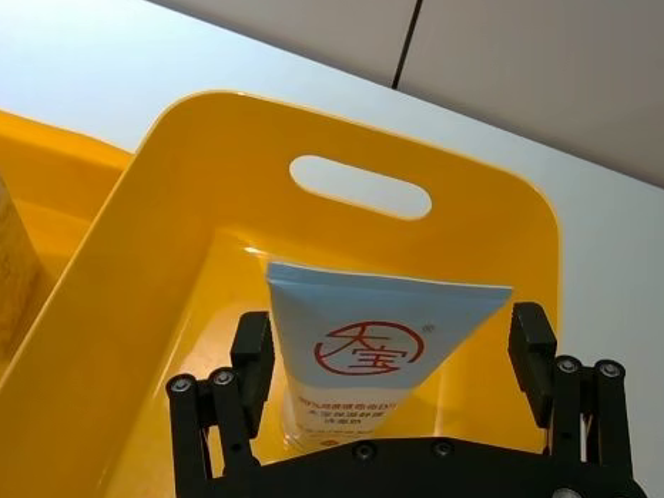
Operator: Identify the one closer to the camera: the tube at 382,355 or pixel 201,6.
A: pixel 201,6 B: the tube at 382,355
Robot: B
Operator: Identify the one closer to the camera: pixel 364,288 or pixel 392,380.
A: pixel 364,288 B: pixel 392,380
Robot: A
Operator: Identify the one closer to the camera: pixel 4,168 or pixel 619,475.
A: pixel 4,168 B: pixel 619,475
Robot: B
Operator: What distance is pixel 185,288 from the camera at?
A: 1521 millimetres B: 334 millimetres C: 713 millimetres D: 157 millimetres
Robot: B
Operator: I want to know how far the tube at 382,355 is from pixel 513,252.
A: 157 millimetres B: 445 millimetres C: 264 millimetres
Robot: A
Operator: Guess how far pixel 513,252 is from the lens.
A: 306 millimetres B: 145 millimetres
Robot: A
